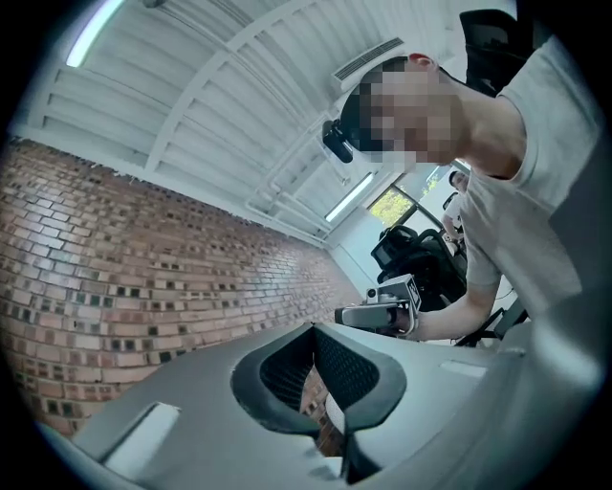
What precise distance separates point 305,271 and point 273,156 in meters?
1.615

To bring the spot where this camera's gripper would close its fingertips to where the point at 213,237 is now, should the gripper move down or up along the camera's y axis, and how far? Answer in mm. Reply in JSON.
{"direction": "up", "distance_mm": 122}

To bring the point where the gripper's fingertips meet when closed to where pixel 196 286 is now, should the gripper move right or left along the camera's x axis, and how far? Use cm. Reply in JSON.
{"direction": "left", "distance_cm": 66.2}

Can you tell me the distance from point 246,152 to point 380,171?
2.909 m

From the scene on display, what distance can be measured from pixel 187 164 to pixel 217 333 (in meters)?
1.780

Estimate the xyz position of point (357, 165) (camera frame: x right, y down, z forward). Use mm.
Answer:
(964, -1628, 2606)

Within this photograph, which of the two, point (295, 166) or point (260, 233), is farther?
point (295, 166)

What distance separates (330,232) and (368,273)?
1.333 metres

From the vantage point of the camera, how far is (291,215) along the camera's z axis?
8.271ft

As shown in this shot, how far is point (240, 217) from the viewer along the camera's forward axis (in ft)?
5.410

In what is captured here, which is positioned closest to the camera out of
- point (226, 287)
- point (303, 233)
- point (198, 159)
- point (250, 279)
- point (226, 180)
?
point (226, 287)

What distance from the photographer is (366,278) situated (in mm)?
2934

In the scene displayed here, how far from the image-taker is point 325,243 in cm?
339.3

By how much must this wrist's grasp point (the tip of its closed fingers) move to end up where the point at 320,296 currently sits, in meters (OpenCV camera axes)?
(0.134, 0.557, 1.590)

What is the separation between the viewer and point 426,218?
2.732m

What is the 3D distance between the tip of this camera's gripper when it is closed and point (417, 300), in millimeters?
227

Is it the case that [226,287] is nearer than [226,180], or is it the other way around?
[226,287]

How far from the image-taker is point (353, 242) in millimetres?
3267

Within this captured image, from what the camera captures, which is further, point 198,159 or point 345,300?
point 345,300

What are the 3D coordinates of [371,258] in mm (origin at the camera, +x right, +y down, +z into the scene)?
(1345, 277, 2971)

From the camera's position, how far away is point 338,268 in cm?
310.4

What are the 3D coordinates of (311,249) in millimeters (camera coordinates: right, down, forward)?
(42, 63, 2748)

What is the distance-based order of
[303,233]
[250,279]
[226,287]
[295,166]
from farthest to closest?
[303,233], [295,166], [250,279], [226,287]

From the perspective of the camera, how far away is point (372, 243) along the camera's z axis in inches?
119.47

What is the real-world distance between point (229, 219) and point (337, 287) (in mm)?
1842

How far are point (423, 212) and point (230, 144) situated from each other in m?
3.817

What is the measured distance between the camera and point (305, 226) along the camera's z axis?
3.000 m
